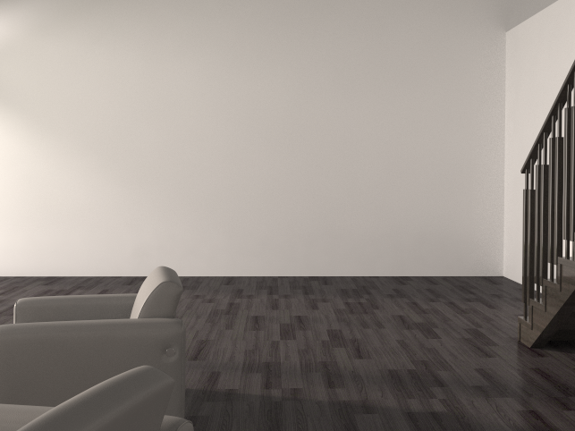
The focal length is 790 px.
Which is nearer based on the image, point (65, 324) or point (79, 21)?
point (65, 324)

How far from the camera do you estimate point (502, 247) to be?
378 inches

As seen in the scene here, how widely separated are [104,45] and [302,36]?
2.33 metres

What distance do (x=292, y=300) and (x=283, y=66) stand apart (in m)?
3.13

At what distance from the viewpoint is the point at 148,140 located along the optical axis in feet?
31.1

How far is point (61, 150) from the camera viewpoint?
9462 mm

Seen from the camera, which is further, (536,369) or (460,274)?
(460,274)

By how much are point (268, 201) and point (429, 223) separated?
197 cm

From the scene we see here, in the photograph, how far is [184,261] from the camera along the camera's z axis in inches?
376

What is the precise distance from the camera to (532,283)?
5.61 metres

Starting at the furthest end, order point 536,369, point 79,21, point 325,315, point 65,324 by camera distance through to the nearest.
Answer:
point 79,21
point 325,315
point 536,369
point 65,324

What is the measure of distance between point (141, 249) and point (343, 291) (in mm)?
2614

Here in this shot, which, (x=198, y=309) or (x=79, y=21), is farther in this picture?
(x=79, y=21)

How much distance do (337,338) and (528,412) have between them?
2.08 metres

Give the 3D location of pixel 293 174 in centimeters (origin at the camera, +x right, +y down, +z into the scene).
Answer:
(8, -49, 952)

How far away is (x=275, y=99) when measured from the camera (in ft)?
31.1

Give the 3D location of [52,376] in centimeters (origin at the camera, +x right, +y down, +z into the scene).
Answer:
(-102, 70, 357)

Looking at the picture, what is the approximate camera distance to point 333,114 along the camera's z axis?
9.49 metres

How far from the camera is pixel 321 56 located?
9.45 meters

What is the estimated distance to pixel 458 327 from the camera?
250 inches

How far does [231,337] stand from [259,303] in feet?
5.16

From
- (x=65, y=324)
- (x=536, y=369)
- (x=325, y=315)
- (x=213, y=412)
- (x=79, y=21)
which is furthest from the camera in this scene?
(x=79, y=21)

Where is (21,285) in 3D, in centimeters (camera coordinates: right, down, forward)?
(-283, 74, 876)
